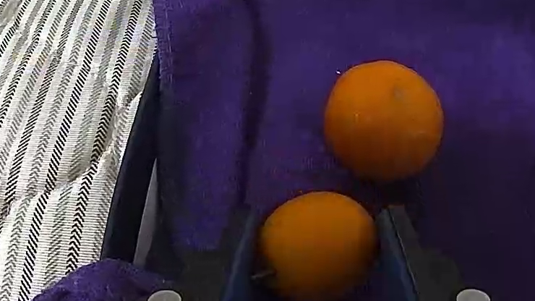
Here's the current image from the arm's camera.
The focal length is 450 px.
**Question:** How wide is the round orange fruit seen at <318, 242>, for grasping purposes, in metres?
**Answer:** 0.031 meters

